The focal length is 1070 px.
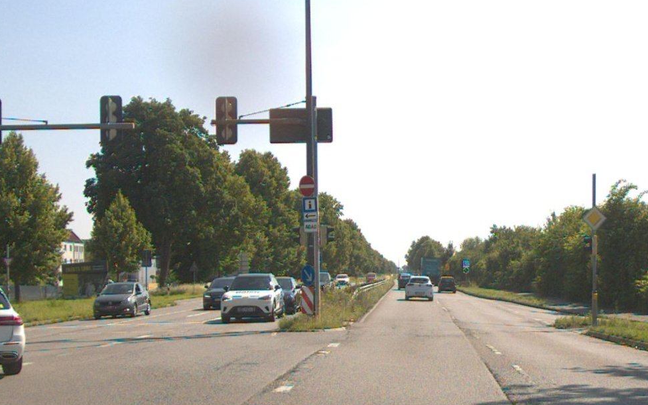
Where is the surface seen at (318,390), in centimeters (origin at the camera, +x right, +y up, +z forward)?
(-7, -230, 1367)

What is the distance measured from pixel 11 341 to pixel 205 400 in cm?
484

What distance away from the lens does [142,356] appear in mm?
21055

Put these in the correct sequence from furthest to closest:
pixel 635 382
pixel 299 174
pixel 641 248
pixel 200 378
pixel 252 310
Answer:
pixel 641 248 → pixel 252 310 → pixel 299 174 → pixel 200 378 → pixel 635 382

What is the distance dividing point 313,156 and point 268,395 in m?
18.8

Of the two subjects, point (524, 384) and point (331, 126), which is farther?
point (331, 126)

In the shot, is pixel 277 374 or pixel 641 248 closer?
pixel 277 374

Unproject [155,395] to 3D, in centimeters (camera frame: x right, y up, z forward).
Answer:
(-212, -232, 1364)

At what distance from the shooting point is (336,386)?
556 inches

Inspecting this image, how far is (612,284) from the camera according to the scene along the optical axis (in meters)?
57.6

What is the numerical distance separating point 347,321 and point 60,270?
2060 inches

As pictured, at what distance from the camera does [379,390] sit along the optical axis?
13592mm

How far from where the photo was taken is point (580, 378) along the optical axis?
14.9 m

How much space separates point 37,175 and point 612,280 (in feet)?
125

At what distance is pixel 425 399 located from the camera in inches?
496

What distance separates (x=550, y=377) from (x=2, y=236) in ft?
198

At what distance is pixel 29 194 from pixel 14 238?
3.22 metres

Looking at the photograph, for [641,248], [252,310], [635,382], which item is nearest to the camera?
[635,382]

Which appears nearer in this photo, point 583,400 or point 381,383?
point 583,400

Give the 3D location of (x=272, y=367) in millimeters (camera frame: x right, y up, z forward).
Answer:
(-822, -2521, 17161)

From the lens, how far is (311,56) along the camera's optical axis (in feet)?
104

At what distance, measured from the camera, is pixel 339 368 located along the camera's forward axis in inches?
671

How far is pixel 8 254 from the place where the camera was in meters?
58.8
